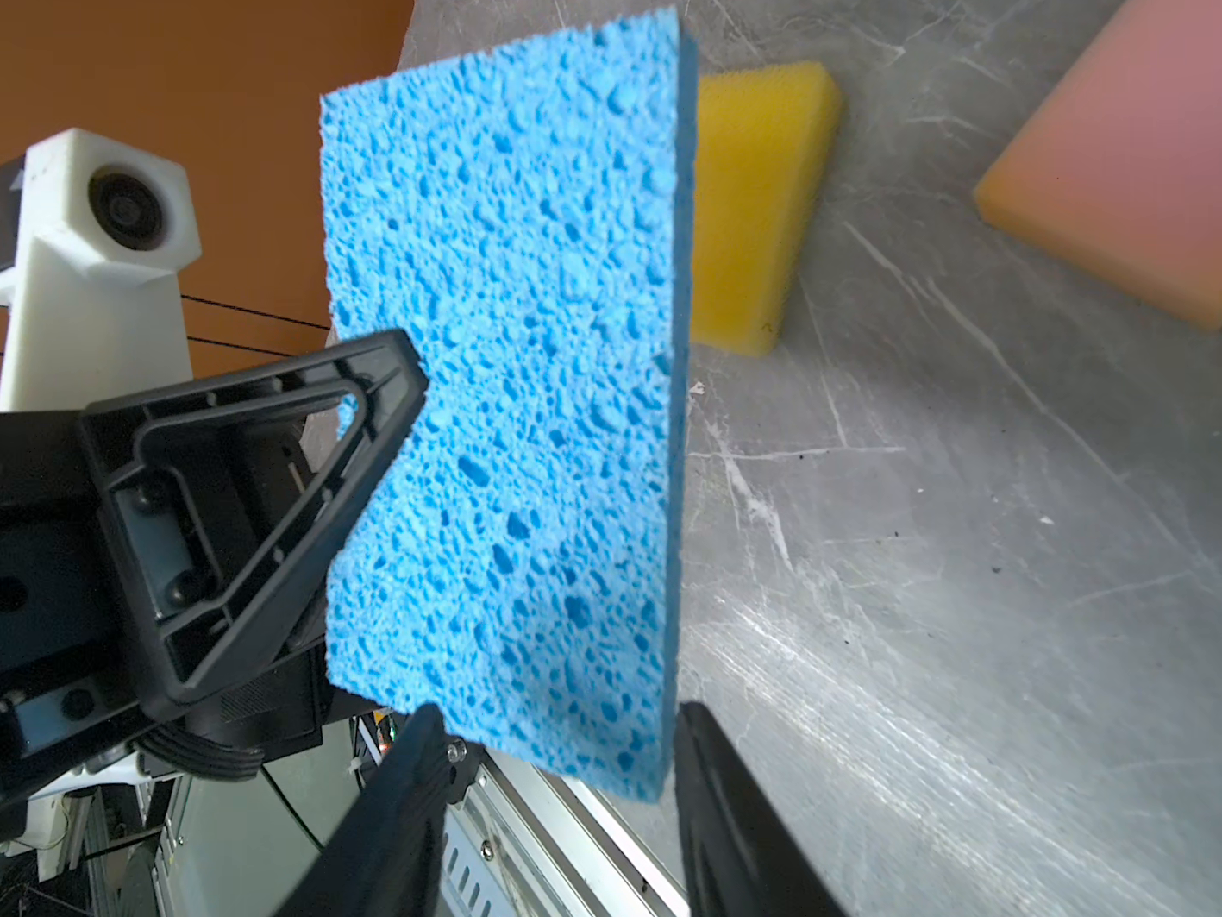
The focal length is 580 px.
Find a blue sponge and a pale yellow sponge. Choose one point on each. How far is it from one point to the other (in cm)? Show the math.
Blue sponge: at (505, 166), depth: about 10.0 cm
Pale yellow sponge: at (770, 112), depth: about 24.3 cm
Gap in the image plane: about 12.3 cm
Depth gap = 24.3 - 10.0 = 14.3 cm
Straight-line distance = sqrt(gap in the image plane^2 + depth gap^2) = sqrt(12.3^2 + 14.3^2) = 18.9 cm
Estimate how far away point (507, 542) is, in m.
0.106
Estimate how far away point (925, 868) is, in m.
0.201
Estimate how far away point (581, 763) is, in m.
0.102
